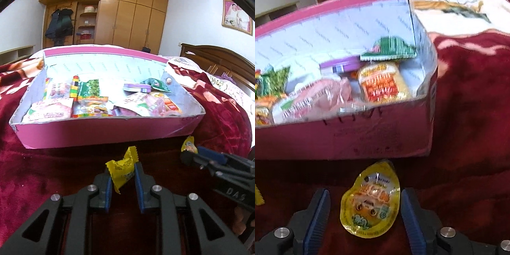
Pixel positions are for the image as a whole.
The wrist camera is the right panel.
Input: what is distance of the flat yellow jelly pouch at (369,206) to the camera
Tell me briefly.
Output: 0.121 m, roughly.
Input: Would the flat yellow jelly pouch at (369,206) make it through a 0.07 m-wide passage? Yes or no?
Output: Yes.
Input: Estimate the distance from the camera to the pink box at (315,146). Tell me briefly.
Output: Looks like 0.149 m.
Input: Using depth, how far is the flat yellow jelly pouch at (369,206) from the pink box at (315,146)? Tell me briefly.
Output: roughly 0.060 m
